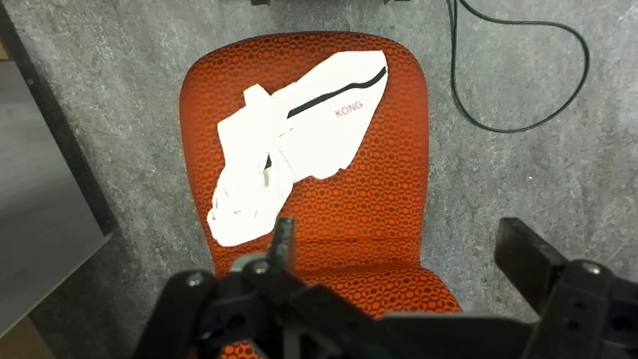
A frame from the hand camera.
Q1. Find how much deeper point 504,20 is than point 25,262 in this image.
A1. About 0.16 m.

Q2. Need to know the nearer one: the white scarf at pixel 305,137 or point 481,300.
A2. The white scarf at pixel 305,137 is closer.

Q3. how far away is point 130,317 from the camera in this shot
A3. Approximately 1.53 m.

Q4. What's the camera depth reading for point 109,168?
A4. Roughly 1.31 m.

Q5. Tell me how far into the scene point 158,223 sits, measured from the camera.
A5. Roughly 1.38 m from the viewpoint.

